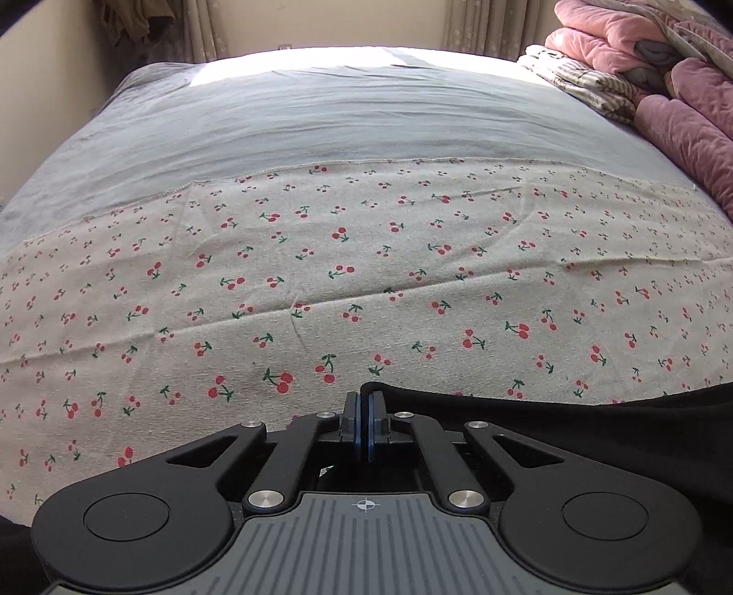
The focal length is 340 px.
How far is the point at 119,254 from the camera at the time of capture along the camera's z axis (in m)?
0.243

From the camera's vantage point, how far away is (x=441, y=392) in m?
0.185

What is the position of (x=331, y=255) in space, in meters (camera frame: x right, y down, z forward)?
(-0.026, -0.044, 0.244)

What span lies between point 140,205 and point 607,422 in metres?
0.441

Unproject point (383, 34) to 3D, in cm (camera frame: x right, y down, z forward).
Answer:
(9.5, -170.5, 154.0)

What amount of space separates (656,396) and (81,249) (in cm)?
51.7

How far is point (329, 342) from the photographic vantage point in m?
0.200

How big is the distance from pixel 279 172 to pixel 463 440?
12.42 inches

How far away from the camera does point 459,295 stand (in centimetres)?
22.6

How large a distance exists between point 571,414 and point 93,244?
0.414 m

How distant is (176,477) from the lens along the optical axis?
0.060 m

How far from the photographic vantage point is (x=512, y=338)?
0.680 feet

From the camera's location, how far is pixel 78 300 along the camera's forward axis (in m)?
0.210

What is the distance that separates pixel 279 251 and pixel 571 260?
0.786 feet

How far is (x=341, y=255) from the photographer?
9.63 inches

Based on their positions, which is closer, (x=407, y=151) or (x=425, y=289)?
(x=425, y=289)

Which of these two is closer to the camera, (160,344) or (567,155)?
(160,344)

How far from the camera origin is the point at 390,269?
0.237m

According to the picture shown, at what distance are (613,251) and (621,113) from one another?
710 mm

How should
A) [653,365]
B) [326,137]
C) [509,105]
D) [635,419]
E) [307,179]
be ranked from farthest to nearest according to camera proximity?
[509,105]
[326,137]
[307,179]
[653,365]
[635,419]

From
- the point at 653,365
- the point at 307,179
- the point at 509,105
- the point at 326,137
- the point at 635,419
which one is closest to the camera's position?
the point at 635,419

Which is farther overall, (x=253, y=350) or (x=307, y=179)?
(x=307, y=179)

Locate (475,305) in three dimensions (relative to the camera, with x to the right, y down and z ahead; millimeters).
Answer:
(72, -7, 222)
